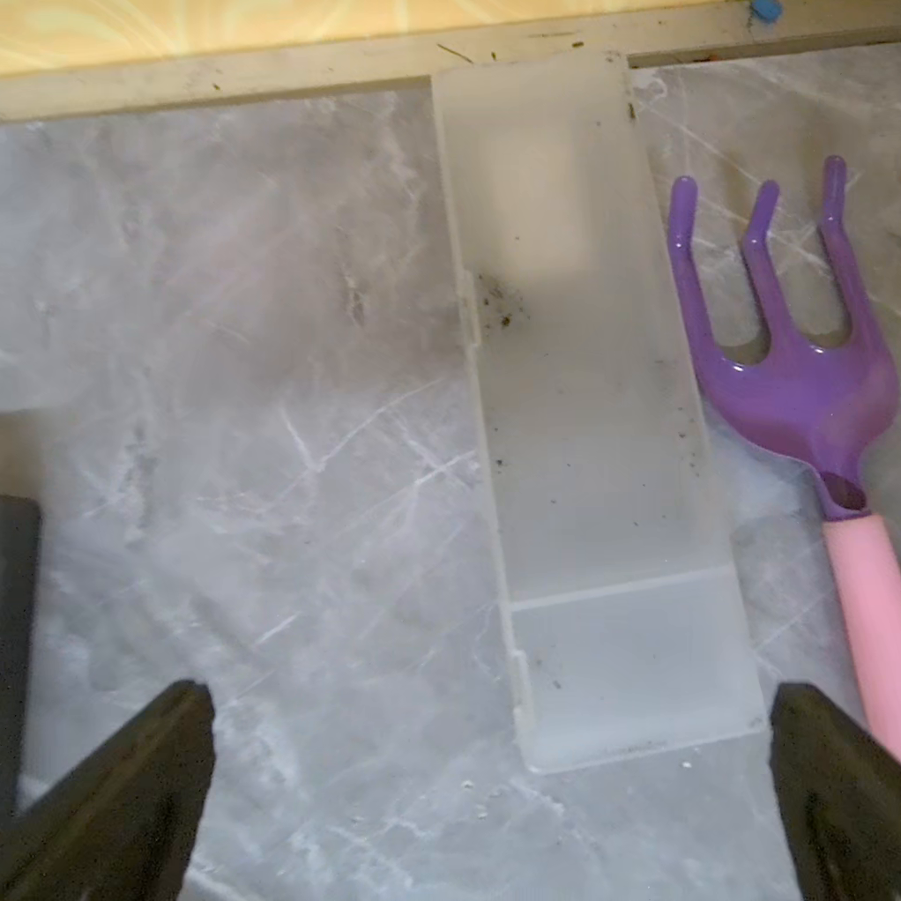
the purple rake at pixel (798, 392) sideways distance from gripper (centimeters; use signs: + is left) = -11.2
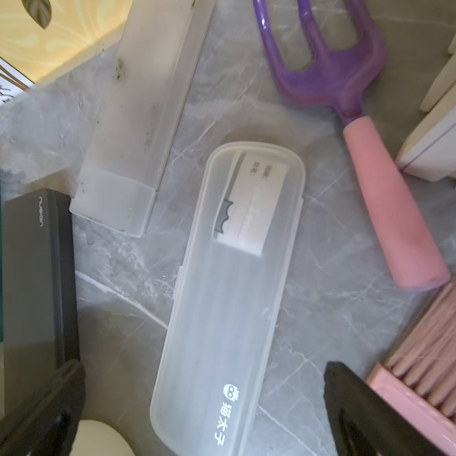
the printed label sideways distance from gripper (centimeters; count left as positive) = -4.5
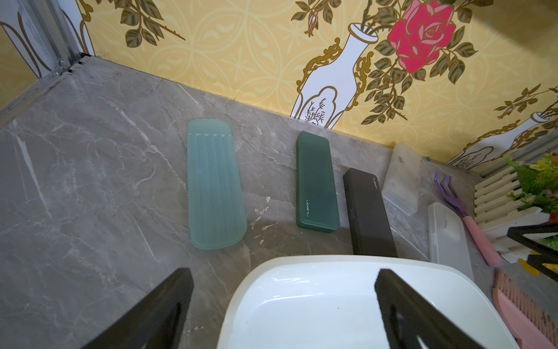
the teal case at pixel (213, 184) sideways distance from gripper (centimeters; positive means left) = 10.9
